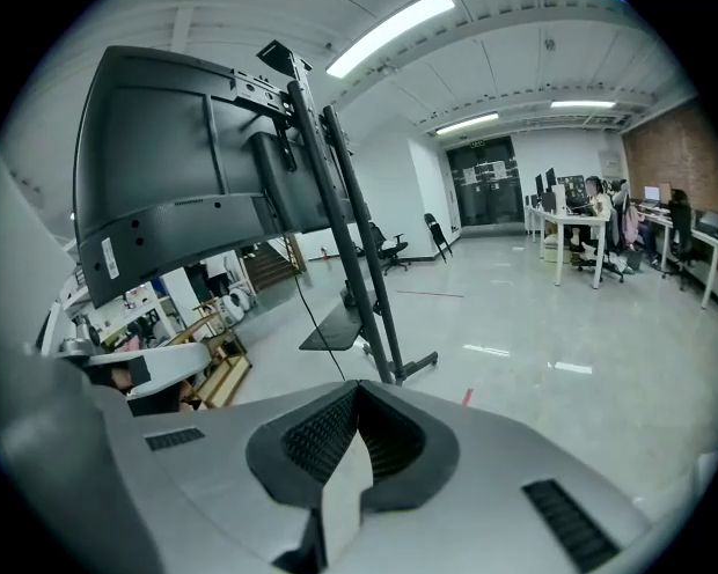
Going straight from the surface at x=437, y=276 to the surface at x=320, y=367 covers 2.09 meters.
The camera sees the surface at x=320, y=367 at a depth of 1.37 meters.
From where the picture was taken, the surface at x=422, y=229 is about 3.16 meters away.
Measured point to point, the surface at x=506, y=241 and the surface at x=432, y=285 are 2.88 meters apart.
